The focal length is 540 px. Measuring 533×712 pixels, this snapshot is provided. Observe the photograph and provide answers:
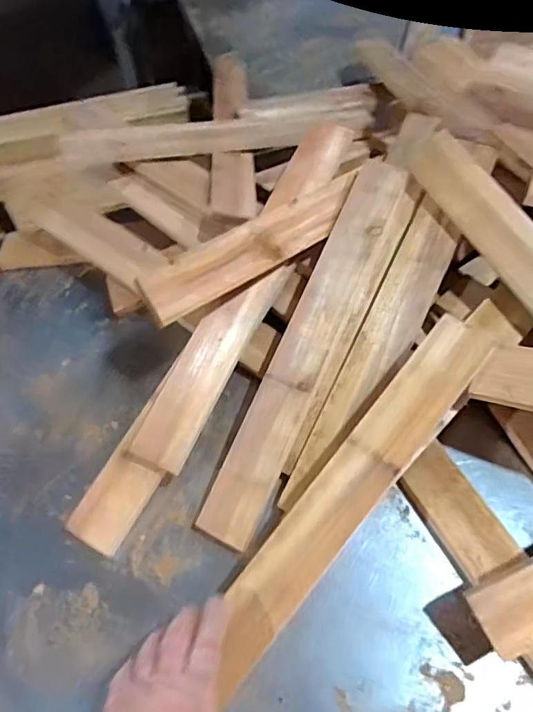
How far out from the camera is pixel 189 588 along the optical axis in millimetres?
565

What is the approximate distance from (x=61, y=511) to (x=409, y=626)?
39.8 cm

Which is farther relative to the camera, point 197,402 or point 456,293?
point 456,293

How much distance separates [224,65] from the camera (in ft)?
3.464

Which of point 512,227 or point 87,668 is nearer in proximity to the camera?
point 87,668

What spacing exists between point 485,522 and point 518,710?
0.164m

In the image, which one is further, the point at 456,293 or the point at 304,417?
the point at 456,293

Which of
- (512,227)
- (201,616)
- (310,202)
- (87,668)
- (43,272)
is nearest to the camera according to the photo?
(201,616)

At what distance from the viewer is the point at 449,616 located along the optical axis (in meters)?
0.537

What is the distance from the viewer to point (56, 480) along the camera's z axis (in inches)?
25.39

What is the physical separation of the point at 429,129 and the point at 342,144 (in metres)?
0.115

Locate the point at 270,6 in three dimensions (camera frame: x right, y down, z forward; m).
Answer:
(0.009, -0.821, 1.273)

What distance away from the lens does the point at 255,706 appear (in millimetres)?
500

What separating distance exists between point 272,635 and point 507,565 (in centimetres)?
23.9

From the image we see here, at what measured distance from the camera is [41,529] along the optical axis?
61.2 centimetres

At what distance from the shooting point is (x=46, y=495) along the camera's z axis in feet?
2.086

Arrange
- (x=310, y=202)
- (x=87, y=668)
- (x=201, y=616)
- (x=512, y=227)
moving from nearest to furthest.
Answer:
(x=201, y=616) < (x=87, y=668) < (x=512, y=227) < (x=310, y=202)

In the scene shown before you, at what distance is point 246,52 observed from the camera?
3.908 ft

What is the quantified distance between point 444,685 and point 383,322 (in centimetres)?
36.9

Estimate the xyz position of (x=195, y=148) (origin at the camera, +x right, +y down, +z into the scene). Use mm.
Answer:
(-104, -301, 786)

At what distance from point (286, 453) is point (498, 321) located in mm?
281

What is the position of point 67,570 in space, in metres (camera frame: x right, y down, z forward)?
(-0.214, 0.231, 0.582)

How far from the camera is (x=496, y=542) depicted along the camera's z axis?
55.1cm
